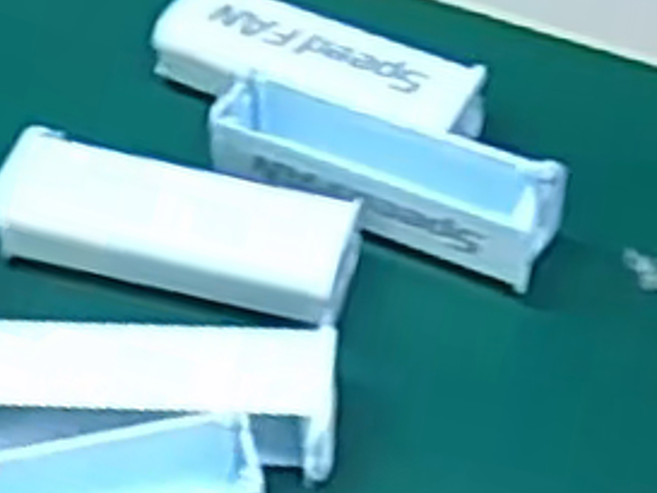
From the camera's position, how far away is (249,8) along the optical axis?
479mm

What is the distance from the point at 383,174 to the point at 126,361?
0.307 ft

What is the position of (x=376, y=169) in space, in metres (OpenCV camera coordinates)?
(0.014, -0.022, 0.437)

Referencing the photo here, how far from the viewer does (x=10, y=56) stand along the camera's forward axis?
1.508 ft

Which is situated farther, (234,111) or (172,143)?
(172,143)

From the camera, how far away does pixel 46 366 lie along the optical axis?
0.40m

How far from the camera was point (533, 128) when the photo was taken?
478mm

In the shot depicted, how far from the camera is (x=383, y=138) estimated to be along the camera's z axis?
442mm

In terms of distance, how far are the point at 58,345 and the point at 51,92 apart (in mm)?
103

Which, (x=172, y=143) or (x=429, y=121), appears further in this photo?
(x=172, y=143)

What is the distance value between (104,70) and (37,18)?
2.8 centimetres

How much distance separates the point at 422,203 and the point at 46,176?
108mm

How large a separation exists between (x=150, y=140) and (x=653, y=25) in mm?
165

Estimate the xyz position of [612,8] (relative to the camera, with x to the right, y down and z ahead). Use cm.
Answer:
(9.0, -7.6, 47.9)

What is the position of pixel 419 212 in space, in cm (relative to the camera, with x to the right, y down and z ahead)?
(2.6, -1.0, 43.1)

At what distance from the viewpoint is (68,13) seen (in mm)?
467

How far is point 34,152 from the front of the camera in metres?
0.44

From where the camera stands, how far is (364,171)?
436mm

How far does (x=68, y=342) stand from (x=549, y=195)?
13.9 cm

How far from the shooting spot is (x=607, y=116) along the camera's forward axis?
47.2cm
